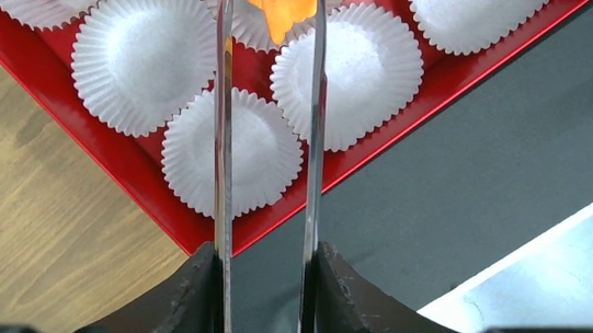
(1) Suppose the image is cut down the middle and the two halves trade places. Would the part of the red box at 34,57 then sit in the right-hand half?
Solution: yes
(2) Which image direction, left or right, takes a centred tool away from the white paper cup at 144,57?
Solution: right
